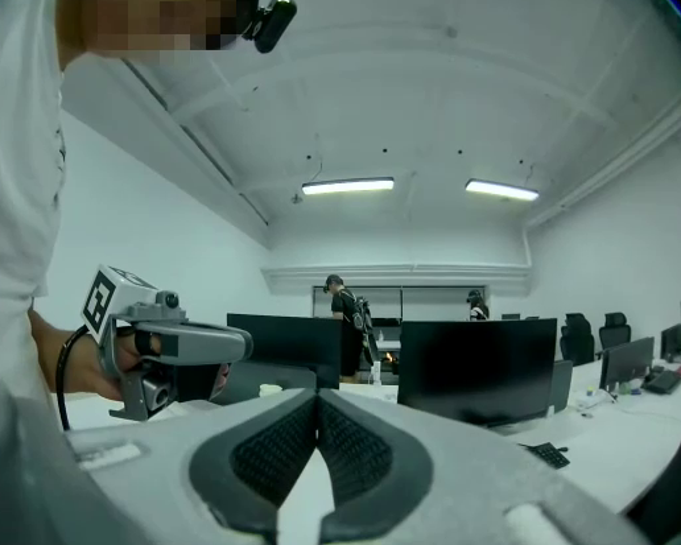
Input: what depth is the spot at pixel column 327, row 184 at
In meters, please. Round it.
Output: 2.50 m.
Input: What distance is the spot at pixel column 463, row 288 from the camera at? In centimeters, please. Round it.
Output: 390 cm.
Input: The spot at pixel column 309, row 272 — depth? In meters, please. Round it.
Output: 3.64 m.
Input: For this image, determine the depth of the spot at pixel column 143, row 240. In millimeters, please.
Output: 1328 mm.
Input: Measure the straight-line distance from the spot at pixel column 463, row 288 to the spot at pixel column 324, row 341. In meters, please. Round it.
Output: 4.01 m.
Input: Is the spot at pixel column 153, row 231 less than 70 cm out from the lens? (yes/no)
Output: No.
